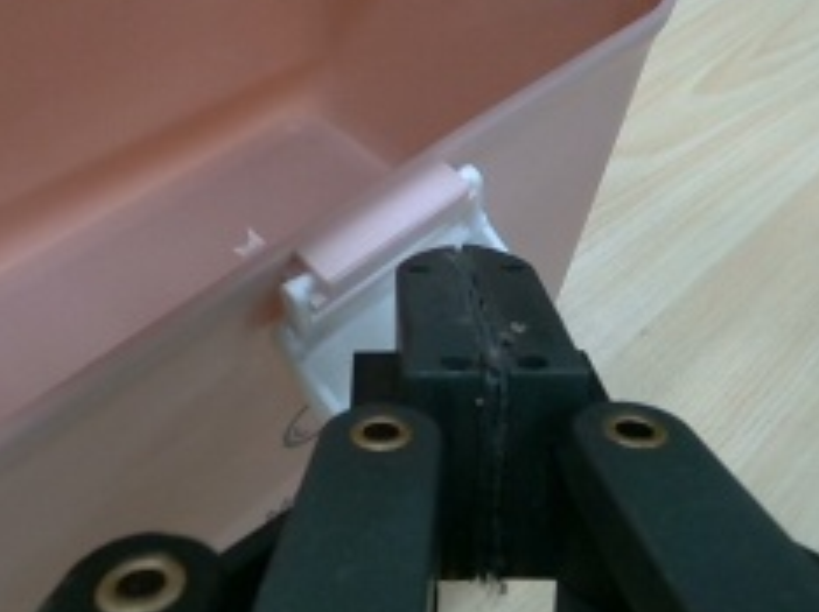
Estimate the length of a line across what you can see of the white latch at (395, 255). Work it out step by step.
Real span ≈ 4.2 cm
Opposite edges: (292, 360), (477, 174)
Apparent span = √((477 - 292)² + (360 - 174)²) = 262 px
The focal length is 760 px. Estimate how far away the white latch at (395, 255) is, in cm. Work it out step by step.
Distance = focal length · real span / apparent span = 760 · 4.2 / 262 = 12.2 cm
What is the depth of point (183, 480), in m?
0.13
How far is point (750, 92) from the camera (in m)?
0.36
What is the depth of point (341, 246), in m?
0.12
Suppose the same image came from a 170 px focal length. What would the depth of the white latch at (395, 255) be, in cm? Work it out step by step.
Distance = focal length · real span / apparent span = 170 · 4.2 / 262 = 2.7 cm
